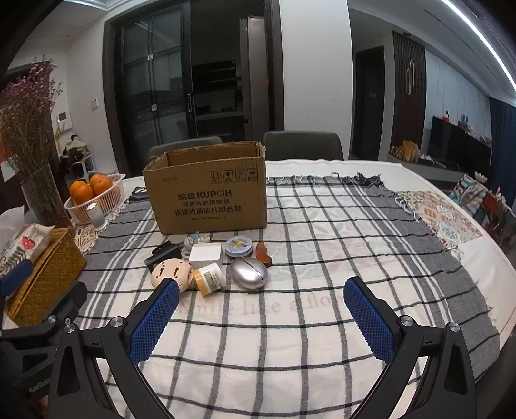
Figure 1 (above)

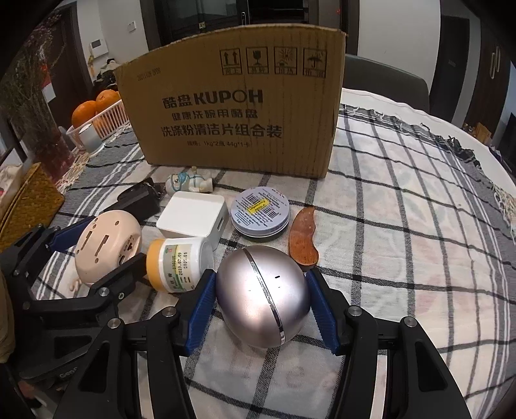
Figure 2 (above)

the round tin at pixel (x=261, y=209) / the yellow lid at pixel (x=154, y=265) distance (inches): 4
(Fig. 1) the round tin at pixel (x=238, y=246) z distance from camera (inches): 14
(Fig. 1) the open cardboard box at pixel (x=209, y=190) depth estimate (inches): 14
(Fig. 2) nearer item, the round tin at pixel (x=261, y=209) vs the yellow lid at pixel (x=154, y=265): yellow lid
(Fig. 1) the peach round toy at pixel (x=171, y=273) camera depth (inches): 11
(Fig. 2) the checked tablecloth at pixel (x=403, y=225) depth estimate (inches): 6
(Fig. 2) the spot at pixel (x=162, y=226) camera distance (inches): 6
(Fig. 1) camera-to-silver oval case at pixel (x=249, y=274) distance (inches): 11
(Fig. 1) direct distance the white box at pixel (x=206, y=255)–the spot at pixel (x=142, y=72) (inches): 72
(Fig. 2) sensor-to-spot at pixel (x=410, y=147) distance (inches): 10
